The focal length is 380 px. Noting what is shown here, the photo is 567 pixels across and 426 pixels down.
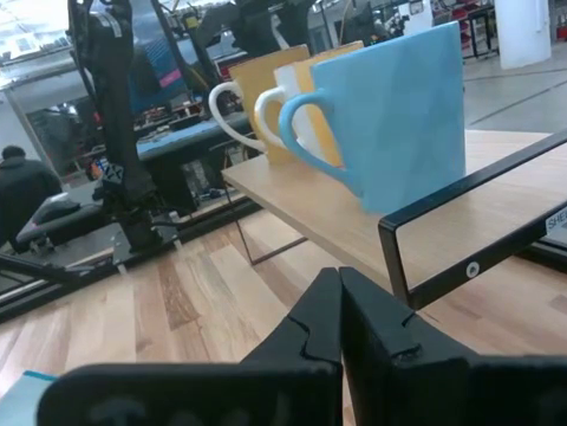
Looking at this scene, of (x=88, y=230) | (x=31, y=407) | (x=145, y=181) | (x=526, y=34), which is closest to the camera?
(x=31, y=407)

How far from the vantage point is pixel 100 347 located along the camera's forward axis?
1.612ft

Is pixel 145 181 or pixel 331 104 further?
pixel 145 181

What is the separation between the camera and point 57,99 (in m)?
4.156

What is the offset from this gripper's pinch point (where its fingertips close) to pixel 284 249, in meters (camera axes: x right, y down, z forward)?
(-0.013, 0.036, 0.478)

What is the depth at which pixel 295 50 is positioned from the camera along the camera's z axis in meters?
0.405

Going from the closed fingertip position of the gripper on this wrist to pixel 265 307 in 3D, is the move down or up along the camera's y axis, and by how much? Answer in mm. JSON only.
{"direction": "down", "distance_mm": 93}

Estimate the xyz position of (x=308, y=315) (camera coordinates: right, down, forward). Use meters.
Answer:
(0.005, 0.020, 0.074)

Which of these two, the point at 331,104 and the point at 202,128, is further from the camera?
the point at 202,128

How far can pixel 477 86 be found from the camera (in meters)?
4.911

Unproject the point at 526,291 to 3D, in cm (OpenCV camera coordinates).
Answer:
(22.6, 7.3, 34.6)

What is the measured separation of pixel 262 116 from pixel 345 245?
18.0cm

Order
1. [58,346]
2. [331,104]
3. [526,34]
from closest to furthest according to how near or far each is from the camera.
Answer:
1. [331,104]
2. [58,346]
3. [526,34]

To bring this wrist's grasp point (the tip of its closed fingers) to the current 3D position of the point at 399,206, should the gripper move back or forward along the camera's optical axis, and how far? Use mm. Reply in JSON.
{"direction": "forward", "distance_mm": 119}

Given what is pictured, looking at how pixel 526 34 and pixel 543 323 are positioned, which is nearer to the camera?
pixel 543 323

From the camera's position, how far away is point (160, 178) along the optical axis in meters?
1.072

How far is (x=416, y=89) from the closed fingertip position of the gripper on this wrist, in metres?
0.133

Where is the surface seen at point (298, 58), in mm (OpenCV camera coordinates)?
(16, -163, 404)

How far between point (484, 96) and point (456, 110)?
16.256 ft

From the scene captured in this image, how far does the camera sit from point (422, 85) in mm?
197

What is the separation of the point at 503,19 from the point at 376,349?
19.703ft

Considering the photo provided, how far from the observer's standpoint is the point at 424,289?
0.551 ft

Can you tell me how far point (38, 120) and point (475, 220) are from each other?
4.704 meters

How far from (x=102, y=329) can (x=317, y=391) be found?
0.577 metres

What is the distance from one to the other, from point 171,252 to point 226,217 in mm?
129

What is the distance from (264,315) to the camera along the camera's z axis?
44.4 centimetres

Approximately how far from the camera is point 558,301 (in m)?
0.323
